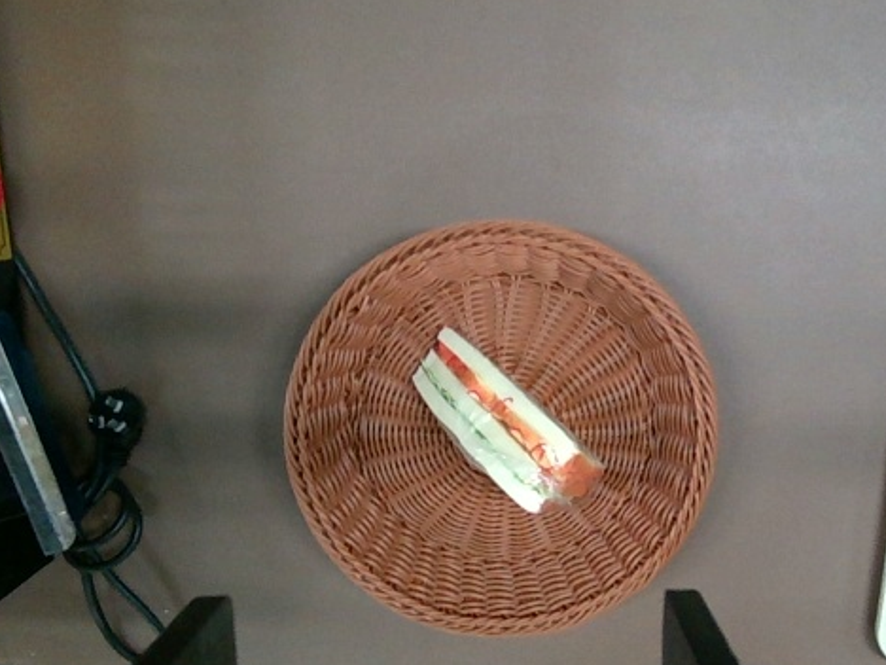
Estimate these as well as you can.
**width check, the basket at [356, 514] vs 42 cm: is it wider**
no

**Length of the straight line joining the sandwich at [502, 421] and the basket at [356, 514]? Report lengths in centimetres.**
~14.4 cm

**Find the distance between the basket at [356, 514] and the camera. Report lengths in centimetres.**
~53.6 cm

